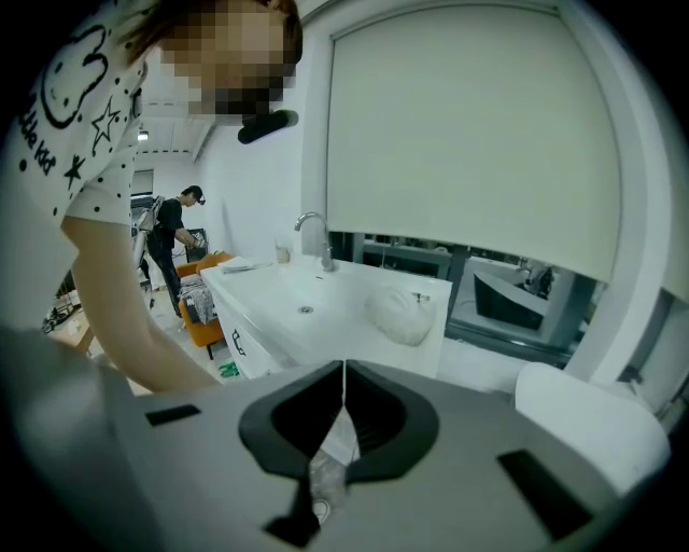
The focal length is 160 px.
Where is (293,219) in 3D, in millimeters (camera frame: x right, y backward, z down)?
(-293, -877, -306)

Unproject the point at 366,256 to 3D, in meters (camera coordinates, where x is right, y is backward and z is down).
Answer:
(0.196, -1.450, -0.154)

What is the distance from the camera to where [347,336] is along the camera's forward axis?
341 millimetres

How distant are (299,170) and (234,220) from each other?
1.113 metres

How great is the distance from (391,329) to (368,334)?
5.1 centimetres

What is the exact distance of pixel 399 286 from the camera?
21.69 inches

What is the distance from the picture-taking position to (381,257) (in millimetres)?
1369

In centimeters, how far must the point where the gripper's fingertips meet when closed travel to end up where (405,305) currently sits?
26.1

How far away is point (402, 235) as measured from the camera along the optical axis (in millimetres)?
728

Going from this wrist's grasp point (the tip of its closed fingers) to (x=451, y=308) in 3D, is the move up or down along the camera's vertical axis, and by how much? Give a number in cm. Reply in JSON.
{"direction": "down", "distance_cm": 12.2}

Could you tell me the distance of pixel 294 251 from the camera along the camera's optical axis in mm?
928

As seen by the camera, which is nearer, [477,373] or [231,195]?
[477,373]

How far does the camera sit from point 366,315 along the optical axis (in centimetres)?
41.1

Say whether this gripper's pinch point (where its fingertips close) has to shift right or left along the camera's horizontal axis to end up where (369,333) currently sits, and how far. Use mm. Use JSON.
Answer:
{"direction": "right", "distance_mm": 62}

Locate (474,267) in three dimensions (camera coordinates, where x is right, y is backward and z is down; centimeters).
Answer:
(96.5, -102.4, -3.8)

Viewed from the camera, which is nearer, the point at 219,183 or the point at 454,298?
the point at 454,298

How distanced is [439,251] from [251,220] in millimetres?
1525

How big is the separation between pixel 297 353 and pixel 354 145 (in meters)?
0.961

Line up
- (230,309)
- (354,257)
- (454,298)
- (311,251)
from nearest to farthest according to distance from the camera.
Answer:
(230,309) → (454,298) → (311,251) → (354,257)

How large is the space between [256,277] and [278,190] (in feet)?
1.904

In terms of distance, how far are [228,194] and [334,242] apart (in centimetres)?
140.2

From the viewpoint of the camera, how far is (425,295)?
486 millimetres

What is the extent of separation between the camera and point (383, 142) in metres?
0.649

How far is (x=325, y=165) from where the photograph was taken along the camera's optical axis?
86.6 centimetres

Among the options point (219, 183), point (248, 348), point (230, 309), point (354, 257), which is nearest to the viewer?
point (230, 309)

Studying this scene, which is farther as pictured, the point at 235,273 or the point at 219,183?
the point at 219,183

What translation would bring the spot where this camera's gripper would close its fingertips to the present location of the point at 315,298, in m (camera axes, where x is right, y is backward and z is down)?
(-0.093, -0.447, 0.034)
